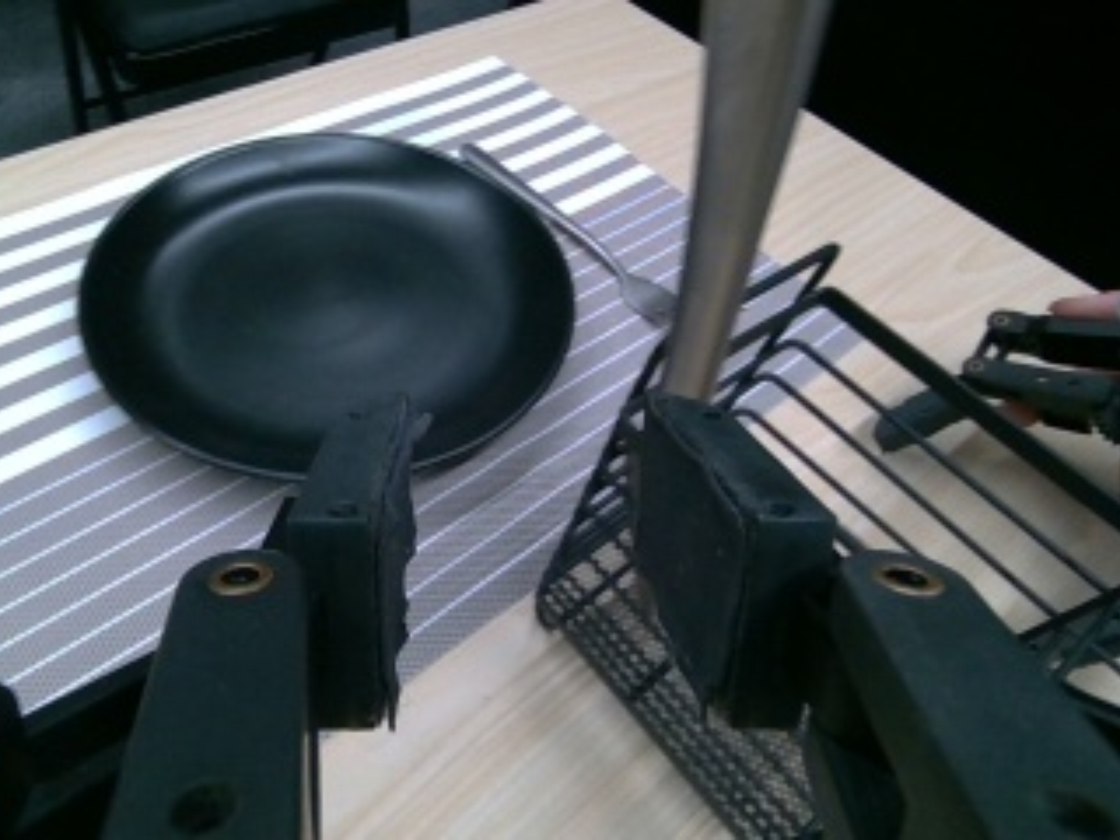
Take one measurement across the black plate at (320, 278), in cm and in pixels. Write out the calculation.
Real size ~ 20.4 cm
Edges: (83, 323), (568, 283)
Apparent size = sqrt((568 - 83)**2 + (323 - 283)**2) = 487 px
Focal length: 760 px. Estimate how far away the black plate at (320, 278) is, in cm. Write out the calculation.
Depth = focal length * real size / apparent size = 760 * 20.4 / 487 = 31.8 cm
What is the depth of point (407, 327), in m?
0.342
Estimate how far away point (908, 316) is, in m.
0.390
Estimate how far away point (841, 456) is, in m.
0.333
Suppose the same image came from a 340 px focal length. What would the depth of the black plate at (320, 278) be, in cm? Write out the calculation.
Depth = focal length * real size / apparent size = 340 * 20.4 / 487 = 14.2 cm
